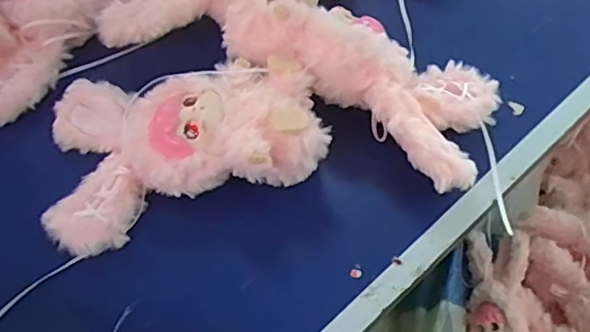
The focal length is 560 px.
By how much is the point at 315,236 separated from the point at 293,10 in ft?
0.57

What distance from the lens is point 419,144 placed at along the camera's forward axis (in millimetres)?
398

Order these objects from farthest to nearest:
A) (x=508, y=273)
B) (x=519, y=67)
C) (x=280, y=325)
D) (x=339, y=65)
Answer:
(x=508, y=273) > (x=519, y=67) > (x=339, y=65) > (x=280, y=325)

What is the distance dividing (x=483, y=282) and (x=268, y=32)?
1.845ft

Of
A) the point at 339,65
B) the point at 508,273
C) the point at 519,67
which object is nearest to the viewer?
the point at 339,65

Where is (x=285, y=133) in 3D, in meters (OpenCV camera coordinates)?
(-0.007, -0.023, 0.388)

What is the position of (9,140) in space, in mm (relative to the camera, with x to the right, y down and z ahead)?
(-266, -23, 518)

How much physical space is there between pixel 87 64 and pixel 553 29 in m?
0.43

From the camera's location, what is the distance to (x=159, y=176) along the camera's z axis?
1.322 feet

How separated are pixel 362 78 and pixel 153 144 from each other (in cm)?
16.3

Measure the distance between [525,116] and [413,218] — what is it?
5.49 inches

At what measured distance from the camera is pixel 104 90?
46.0cm

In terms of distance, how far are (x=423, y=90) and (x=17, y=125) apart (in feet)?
1.16

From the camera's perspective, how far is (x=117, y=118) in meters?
0.44

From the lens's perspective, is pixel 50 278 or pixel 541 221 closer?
pixel 50 278

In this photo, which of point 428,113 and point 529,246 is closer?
point 428,113

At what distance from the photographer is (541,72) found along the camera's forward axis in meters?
0.49

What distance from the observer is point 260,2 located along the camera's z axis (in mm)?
446

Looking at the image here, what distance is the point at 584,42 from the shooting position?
0.50 meters

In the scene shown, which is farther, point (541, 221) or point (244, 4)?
point (541, 221)

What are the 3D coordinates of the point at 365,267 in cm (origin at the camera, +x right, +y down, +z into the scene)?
(5.0, 7.2, 39.7)

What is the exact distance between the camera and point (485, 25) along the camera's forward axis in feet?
1.69

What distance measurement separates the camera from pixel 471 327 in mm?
823
